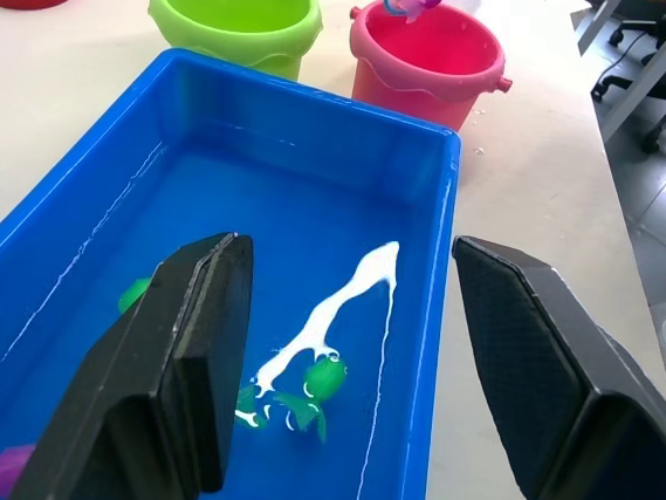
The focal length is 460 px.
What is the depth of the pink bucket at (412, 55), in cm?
34.4
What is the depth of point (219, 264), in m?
0.074
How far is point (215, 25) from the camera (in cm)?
35.1
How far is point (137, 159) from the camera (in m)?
0.270
